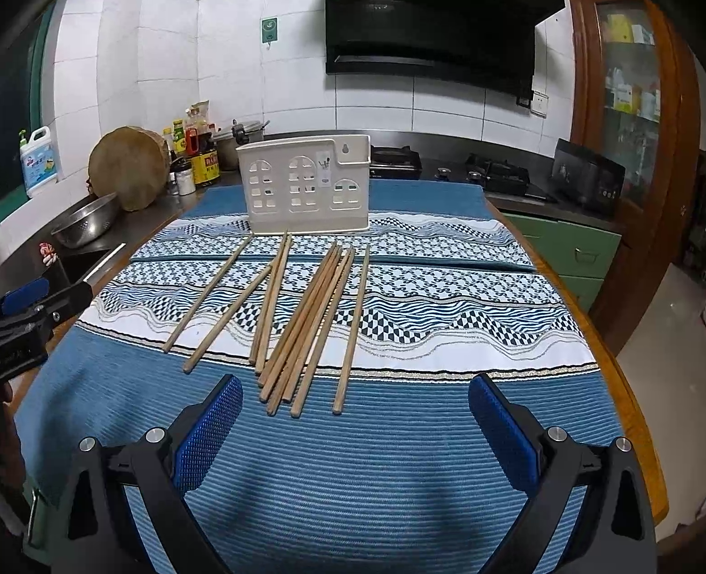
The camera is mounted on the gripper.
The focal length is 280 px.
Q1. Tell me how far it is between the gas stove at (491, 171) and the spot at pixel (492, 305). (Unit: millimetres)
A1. around 833 millimetres

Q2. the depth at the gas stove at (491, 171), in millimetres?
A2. around 886 millimetres

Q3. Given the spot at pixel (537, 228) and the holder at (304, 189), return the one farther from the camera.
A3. the spot at pixel (537, 228)

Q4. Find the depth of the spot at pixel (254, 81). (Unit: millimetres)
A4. around 940 millimetres

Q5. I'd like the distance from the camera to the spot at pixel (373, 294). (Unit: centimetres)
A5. around 29.9 centimetres

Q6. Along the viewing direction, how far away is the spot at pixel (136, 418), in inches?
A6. around 6.7 inches

